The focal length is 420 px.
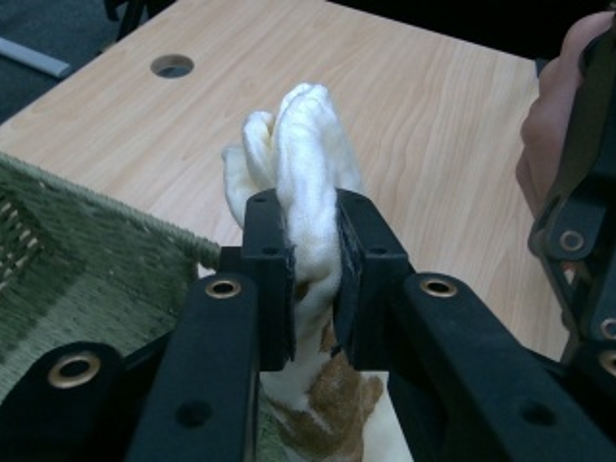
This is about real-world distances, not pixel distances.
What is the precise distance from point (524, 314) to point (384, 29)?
1.395ft

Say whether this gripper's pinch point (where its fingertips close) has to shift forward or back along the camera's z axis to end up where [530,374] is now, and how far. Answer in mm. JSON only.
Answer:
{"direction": "back", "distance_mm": 54}

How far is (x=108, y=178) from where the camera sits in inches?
14.41

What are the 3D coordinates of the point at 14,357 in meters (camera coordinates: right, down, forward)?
(-0.193, 0.083, 0.259)

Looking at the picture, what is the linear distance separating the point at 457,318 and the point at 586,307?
63mm

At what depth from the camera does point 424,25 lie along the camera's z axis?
64.9cm

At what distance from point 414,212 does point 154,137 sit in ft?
0.850

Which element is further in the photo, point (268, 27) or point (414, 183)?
point (268, 27)

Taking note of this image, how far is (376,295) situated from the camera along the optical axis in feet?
0.280

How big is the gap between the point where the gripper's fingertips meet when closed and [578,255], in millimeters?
69

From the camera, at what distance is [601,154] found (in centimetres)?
11.3

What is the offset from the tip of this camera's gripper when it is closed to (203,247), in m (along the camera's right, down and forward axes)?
(-0.050, 0.006, 0.079)

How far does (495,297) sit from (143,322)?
0.268 m

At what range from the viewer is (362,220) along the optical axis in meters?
0.098

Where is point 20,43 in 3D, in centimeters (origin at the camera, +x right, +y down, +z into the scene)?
(-113.3, -74.1, 155.1)

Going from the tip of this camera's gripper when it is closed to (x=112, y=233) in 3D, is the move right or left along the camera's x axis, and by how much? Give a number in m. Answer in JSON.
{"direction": "left", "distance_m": 0.109}

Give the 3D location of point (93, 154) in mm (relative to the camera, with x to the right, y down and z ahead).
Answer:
(-203, -72, 381)

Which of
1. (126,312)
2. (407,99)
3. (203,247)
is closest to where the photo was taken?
(203,247)

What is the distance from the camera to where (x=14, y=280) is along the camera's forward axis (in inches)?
11.36

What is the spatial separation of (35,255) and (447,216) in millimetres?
343

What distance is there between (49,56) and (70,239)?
1651 millimetres

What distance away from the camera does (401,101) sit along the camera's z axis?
484 millimetres

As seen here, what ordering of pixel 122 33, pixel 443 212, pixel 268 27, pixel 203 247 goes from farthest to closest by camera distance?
pixel 122 33
pixel 268 27
pixel 443 212
pixel 203 247

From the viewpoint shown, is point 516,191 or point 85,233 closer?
point 85,233

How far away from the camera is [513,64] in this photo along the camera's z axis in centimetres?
55.7

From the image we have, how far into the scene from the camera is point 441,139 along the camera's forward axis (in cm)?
44.9

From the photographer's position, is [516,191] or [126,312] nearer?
[126,312]
